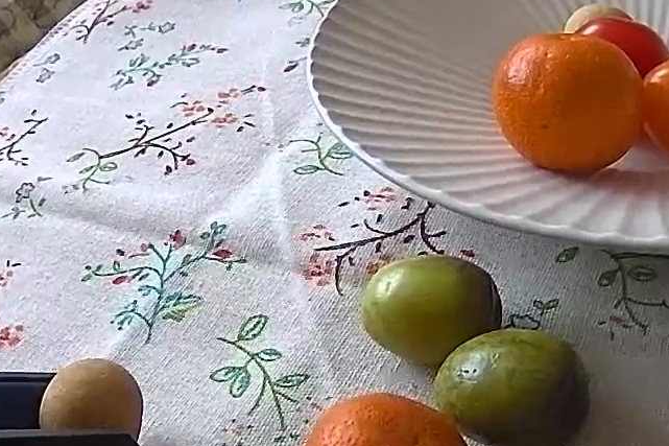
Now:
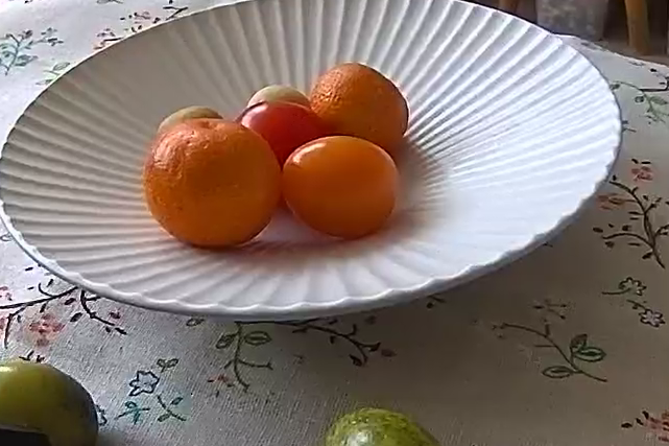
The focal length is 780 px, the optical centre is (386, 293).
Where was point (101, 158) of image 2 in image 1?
[418, 78]
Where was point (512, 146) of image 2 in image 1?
out of view
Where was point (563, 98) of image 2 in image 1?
out of view
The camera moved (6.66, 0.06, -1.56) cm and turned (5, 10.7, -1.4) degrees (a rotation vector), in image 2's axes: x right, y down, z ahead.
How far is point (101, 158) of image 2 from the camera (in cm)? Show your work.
In image 1: (418, 78)
Lens distortion: too large to triangulate
Depth by eye: about 26.1 cm
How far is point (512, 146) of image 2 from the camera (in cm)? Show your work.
In image 1: out of view, so can't triangulate
Depth by eye: about 25.5 cm
